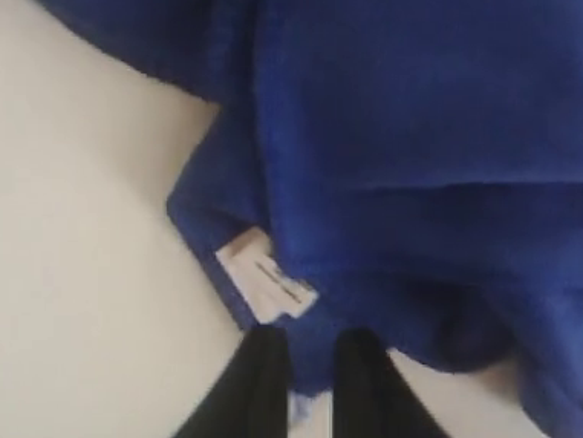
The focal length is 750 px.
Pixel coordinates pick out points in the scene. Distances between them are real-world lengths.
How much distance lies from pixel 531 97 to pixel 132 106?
10.6 centimetres

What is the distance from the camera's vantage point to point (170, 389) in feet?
0.718

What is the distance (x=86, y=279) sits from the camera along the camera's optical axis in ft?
0.690

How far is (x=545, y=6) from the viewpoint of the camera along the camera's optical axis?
0.156 m

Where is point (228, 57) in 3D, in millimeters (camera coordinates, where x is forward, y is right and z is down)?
(185, -16, -40)

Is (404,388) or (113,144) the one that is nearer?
(404,388)

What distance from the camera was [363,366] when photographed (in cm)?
10.2

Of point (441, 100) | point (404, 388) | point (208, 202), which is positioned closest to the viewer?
point (404, 388)

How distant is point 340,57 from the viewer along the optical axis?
16.5 centimetres

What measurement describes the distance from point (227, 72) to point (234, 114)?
0.41 inches

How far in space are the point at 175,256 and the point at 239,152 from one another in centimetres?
4.3

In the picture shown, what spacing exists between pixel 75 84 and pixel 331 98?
0.075 meters

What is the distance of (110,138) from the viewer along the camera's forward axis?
0.206 meters

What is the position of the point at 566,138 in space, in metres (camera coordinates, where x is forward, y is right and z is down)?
(0.158, 0.058, -0.017)

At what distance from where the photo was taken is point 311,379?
22.0 centimetres

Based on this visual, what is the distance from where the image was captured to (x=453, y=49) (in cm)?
15.9

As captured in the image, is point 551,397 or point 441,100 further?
point 551,397
